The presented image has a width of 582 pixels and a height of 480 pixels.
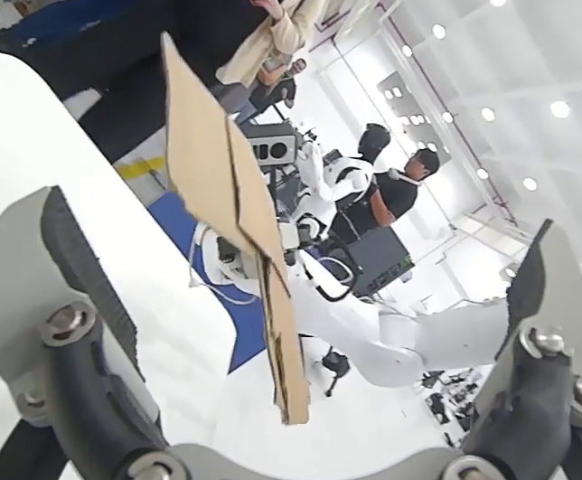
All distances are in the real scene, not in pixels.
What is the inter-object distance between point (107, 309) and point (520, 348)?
0.276 feet

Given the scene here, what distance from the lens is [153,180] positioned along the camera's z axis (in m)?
3.052

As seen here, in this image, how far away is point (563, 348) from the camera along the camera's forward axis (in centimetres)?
8.2

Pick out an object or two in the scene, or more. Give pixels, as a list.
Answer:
- flat brown carton (211, 149)

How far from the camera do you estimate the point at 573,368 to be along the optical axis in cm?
8.1

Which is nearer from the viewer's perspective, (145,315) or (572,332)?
(572,332)

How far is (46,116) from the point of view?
0.655 m

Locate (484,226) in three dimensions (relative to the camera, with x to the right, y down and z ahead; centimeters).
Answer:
(306.2, -20.7, 668.6)

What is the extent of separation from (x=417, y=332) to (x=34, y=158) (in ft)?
1.978

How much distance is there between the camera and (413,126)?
663.2 centimetres

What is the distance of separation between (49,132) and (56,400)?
670mm

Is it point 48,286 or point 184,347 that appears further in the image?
point 184,347

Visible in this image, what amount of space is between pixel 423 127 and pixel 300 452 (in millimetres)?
5386

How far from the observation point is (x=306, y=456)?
276.1 centimetres

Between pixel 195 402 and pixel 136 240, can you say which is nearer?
pixel 195 402

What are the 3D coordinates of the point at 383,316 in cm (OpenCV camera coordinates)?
(14.8, 12.2, 69.4)

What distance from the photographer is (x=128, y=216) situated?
2.307ft

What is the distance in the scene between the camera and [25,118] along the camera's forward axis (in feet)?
1.965
